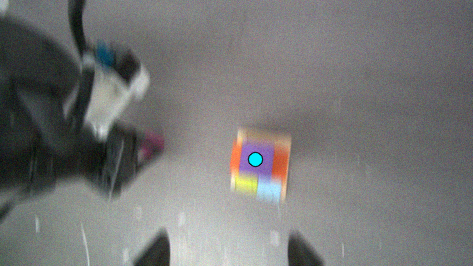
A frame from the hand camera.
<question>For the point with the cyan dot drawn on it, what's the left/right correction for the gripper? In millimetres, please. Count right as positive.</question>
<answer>+25</answer>
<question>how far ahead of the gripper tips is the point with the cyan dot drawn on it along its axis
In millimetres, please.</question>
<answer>80</answer>
